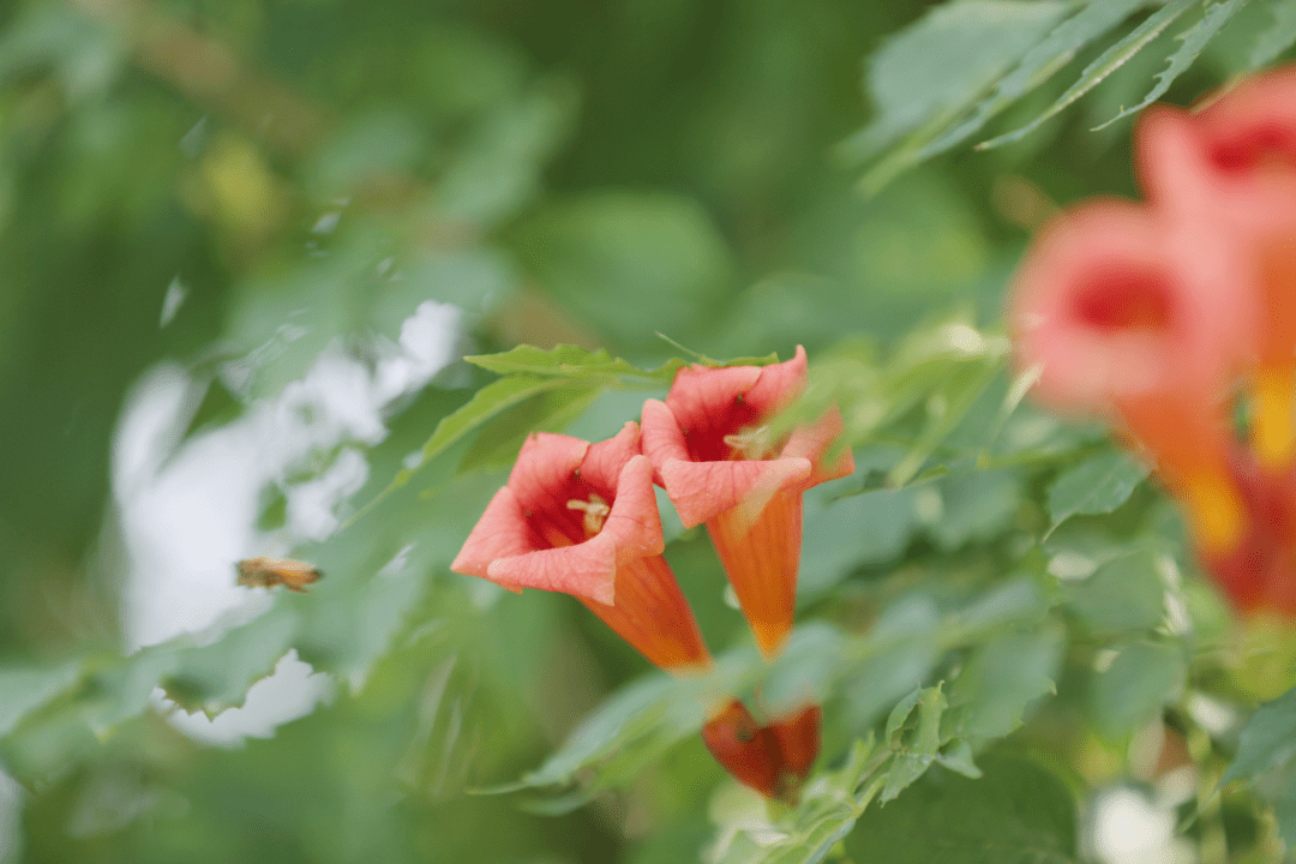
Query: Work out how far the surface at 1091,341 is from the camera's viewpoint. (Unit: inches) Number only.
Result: 8.0
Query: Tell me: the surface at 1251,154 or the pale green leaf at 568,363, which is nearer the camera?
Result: surface at 1251,154
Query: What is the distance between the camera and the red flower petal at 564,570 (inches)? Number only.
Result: 11.1
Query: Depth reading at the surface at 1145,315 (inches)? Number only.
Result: 8.1
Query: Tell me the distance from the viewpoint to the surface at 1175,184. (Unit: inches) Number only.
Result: 7.9
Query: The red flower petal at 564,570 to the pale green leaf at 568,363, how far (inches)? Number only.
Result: 1.9
